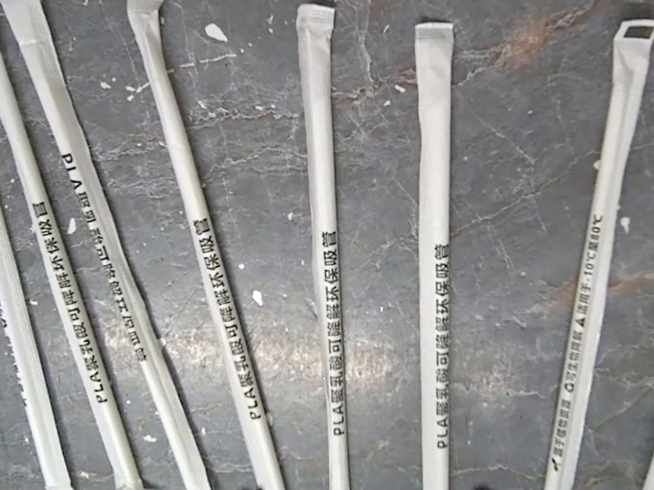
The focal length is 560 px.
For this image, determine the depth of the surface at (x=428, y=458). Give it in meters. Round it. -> Approximately 0.26 m.
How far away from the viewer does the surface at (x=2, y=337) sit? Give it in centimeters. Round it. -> Approximately 28 cm.
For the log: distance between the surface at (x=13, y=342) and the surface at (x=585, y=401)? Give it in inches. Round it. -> Approximately 10 in.
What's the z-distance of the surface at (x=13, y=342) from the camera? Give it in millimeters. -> I'd estimate 269 mm.
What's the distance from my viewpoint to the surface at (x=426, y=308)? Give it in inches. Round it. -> 9 in, roughly.
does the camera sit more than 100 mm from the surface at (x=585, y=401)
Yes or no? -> Yes
